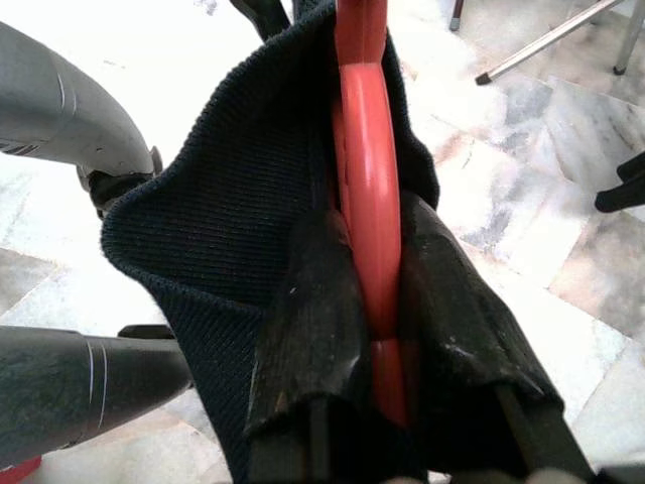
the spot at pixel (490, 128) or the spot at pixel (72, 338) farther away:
spot at pixel (490, 128)
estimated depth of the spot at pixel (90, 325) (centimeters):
78.2
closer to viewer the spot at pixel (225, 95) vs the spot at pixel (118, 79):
spot at pixel (225, 95)
